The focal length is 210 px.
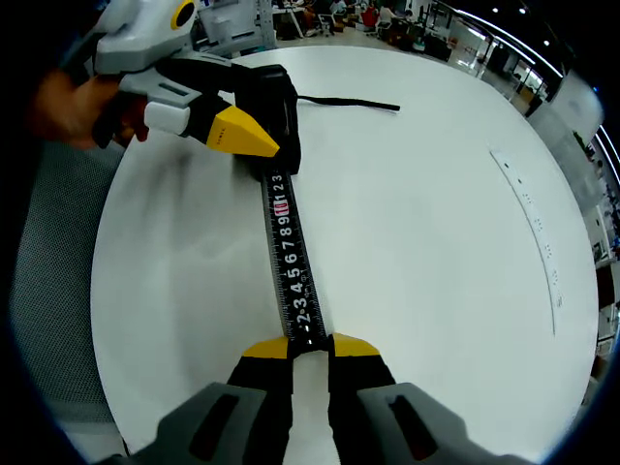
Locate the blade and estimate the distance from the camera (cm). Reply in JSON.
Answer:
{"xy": [294, 263], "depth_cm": 12.2}

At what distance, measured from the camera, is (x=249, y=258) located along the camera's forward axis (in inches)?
5.66

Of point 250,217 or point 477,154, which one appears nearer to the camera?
point 250,217

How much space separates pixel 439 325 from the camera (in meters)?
0.123

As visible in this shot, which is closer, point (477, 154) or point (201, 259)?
point (201, 259)

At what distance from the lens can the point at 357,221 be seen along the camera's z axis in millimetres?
155

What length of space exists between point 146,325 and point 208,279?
8.0 centimetres

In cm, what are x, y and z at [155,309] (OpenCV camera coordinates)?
(-13.2, 5.9, 12.6)

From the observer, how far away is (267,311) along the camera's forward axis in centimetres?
13.0

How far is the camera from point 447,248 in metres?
0.146

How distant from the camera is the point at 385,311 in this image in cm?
12.9

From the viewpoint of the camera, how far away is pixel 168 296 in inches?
5.14

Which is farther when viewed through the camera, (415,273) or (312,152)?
(312,152)

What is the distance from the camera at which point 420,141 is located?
194 millimetres

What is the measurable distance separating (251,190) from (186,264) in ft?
0.273

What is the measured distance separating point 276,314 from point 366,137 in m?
0.189

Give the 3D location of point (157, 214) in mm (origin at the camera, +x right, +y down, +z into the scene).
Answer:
(-155, -25, 159)

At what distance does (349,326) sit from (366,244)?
0.199 ft
